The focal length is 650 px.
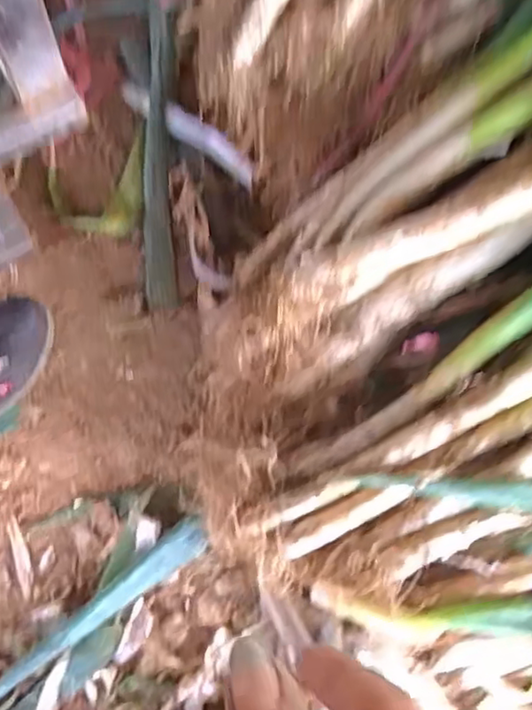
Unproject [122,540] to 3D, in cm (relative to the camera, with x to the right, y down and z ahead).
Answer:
(-13.4, 17.3, 58.9)

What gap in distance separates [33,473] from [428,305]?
15.51 inches

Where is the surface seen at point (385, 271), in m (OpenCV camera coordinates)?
(0.092, -0.064, 0.517)

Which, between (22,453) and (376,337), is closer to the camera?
(376,337)

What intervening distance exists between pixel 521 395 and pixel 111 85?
529 millimetres

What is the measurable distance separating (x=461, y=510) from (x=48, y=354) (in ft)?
1.34

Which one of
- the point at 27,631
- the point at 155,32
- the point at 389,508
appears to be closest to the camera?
the point at 389,508

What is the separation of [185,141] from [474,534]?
0.45 meters

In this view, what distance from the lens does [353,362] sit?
21.84 inches

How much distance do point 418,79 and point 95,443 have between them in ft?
1.42

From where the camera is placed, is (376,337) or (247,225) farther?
(247,225)

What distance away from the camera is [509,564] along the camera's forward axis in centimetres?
52.2

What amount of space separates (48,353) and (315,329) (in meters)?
0.28

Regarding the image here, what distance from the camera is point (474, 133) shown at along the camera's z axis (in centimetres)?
50.6

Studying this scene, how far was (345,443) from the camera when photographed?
0.54 m

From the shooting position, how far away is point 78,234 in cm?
67.2

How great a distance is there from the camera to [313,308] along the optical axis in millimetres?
531

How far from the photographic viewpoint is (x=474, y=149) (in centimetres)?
50.7

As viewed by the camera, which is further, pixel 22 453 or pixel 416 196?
pixel 22 453

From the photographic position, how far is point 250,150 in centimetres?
62.9

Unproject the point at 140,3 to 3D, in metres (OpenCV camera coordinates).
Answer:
(-0.125, -0.345, 0.669)

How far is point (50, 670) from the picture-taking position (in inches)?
21.70

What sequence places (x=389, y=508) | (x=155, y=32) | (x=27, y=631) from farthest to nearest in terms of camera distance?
(x=155, y=32) → (x=27, y=631) → (x=389, y=508)
